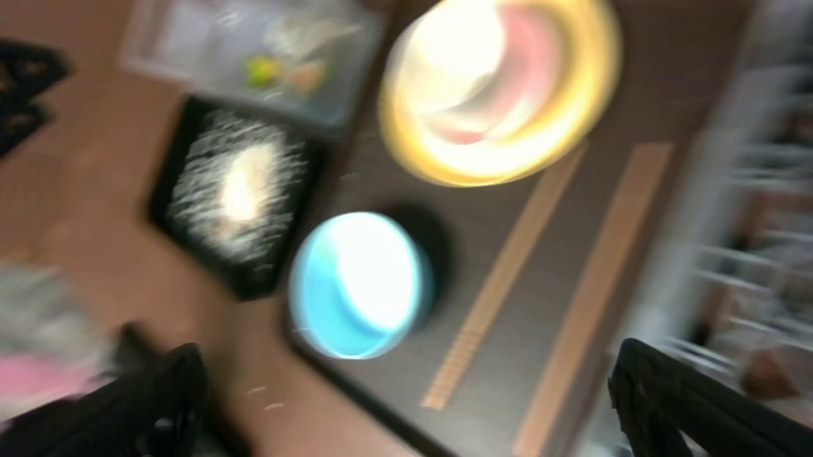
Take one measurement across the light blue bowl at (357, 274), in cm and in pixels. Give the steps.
Actual size ≈ 12.6 cm
Edge pixels: (358, 212), (358, 358)
Apparent size = 358 - 212 = 146 px
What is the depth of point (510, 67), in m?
0.296
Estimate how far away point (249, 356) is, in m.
0.458
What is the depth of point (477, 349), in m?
0.325
